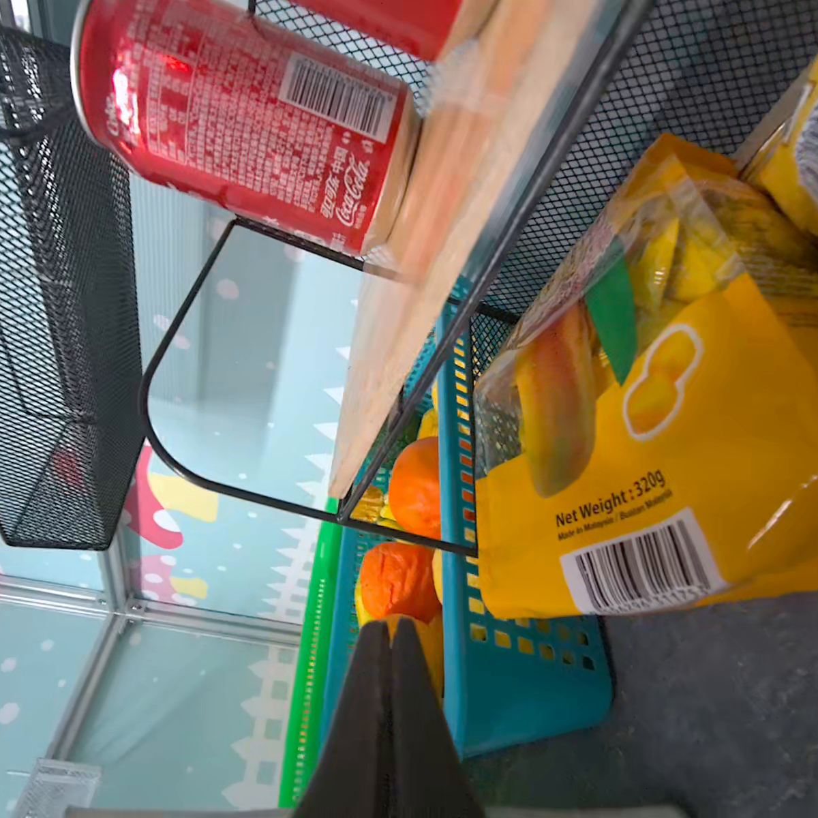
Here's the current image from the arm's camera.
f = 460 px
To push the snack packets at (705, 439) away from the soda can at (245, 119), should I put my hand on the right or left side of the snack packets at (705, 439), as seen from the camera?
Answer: Left.
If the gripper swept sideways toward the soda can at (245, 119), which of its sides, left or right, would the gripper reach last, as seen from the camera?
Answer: Left.
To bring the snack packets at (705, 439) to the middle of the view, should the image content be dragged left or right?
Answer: Left.
